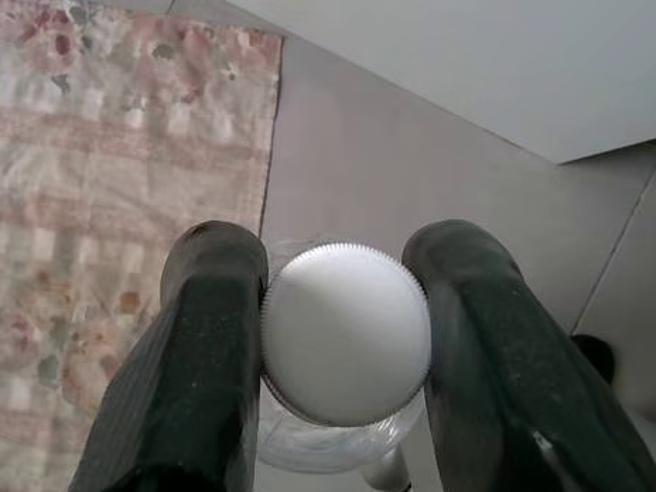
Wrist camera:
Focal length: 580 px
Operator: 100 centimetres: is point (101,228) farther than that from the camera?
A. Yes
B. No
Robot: B.
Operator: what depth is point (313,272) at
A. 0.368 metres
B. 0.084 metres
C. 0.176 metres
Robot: B.
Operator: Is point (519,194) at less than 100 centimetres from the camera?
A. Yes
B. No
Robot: A.
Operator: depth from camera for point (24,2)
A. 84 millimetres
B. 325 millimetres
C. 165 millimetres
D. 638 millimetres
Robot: D.
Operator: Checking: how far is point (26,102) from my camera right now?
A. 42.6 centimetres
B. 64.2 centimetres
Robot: B.
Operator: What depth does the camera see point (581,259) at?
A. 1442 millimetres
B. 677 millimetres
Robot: B.
